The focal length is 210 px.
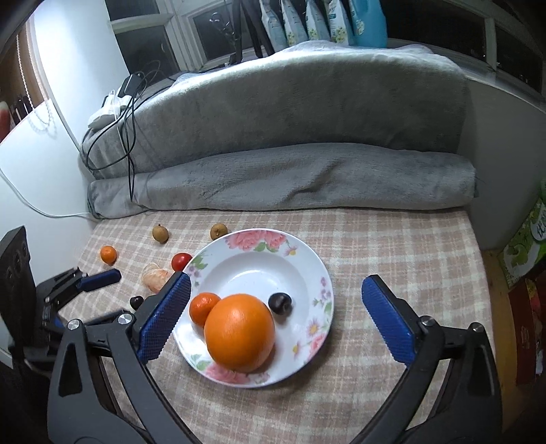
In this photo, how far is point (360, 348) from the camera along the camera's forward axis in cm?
16.3

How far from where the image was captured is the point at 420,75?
6.37 inches

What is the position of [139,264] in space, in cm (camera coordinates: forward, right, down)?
(30.6, -23.5, 8.4)

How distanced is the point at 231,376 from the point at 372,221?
247 millimetres

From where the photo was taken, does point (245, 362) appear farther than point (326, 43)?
No

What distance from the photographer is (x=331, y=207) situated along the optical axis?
0.292 meters

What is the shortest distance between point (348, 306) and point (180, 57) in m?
1.165

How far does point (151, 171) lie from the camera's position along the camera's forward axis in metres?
0.387

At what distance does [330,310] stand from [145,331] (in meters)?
0.152

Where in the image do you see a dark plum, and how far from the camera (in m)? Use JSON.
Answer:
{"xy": [280, 303], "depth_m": 0.195}

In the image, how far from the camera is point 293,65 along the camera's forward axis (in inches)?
8.00

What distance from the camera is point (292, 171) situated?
28.5 centimetres

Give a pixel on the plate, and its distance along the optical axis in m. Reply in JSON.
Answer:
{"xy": [307, 263], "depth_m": 0.213}

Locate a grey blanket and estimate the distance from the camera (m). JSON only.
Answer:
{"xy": [290, 178], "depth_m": 0.288}

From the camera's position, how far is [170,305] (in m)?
0.084

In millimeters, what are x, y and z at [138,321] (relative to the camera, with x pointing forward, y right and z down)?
(64, -56, 43)

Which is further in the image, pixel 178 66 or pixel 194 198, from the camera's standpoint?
pixel 178 66

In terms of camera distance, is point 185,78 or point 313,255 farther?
point 185,78

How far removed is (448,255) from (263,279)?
0.237 m

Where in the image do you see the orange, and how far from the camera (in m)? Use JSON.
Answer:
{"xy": [240, 336], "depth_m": 0.140}

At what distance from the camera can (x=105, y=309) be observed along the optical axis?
24.9cm
